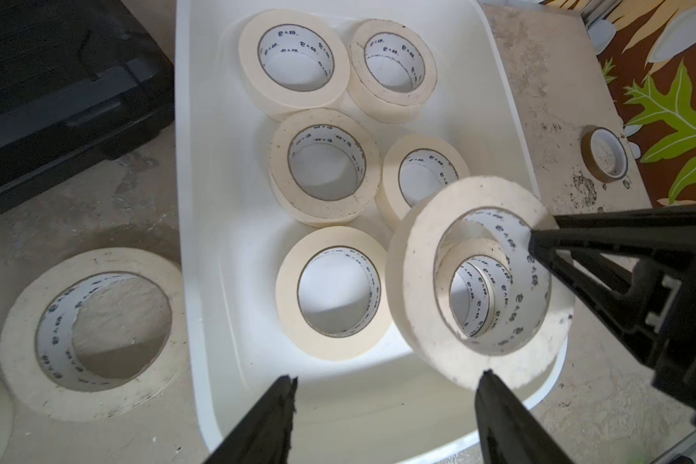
Question: Current distance from fingertips to the tape roll at (294, 54)?
[A] 30 in [B] 58 in [C] 15 in
Answer: [C] 15 in

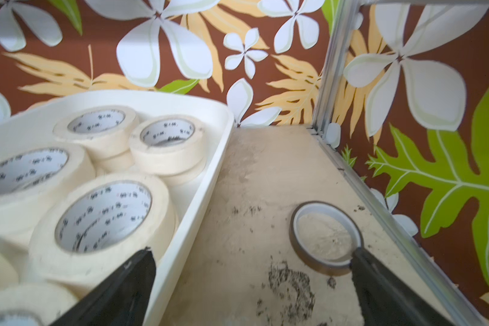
Question: Current distance from fingertips to the tape roll at (102, 122)?
[A] 11 in [B] 16 in
Answer: [B] 16 in

